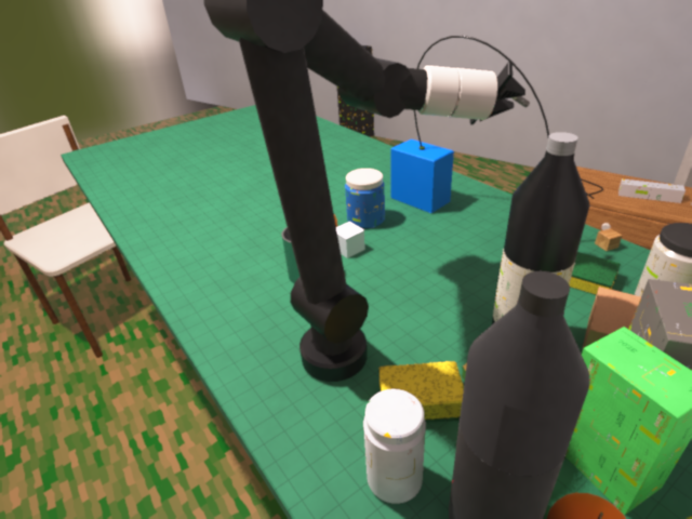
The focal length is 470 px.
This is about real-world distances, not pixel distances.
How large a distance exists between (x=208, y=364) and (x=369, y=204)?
1.462ft

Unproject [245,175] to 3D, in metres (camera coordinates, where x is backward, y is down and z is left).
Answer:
(-1.245, -0.223, 0.266)

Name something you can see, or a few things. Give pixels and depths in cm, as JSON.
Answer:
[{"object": "cube", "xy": [350, 239], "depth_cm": 88.3}, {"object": "bottle", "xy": [543, 222], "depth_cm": 54.0}, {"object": "jar", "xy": [395, 446], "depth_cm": 45.0}]

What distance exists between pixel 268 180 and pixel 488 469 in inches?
38.14

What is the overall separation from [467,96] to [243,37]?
368 millimetres

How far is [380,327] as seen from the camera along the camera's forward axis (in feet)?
2.421

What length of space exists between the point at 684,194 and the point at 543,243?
1460mm

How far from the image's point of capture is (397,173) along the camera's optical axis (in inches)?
40.89

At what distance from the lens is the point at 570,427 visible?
343 millimetres

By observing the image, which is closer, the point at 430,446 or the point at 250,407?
the point at 430,446

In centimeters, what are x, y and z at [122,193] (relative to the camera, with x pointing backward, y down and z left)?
(-120.2, -17.1, 57.4)

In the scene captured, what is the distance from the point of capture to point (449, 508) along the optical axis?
490mm

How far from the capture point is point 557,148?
1.698 feet

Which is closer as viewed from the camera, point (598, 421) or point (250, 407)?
point (598, 421)

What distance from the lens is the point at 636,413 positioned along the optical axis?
43.1 centimetres

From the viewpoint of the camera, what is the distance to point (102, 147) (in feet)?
4.890

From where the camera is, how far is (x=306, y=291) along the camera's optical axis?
0.591 m

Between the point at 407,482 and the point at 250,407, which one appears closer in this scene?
the point at 407,482
